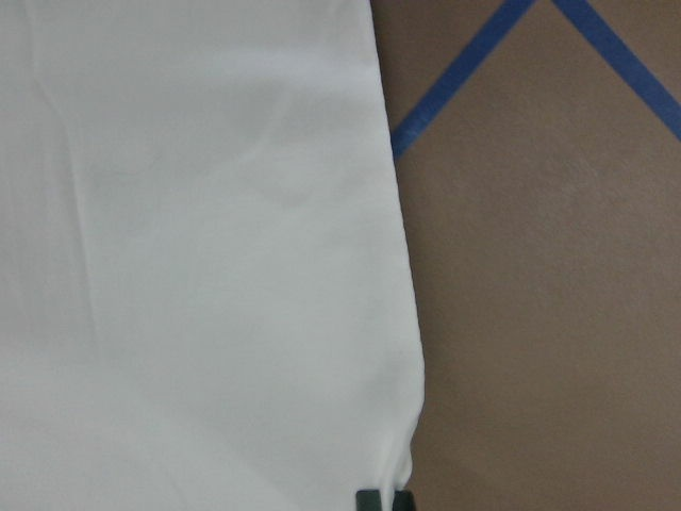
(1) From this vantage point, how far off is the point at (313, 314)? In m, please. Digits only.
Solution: 0.229
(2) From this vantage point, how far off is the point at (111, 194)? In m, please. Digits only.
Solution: 0.214
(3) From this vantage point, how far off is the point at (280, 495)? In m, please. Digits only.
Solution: 0.241
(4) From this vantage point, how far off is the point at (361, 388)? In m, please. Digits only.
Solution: 0.223
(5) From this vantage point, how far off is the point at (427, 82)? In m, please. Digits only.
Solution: 0.210
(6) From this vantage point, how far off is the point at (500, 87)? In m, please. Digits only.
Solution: 0.213
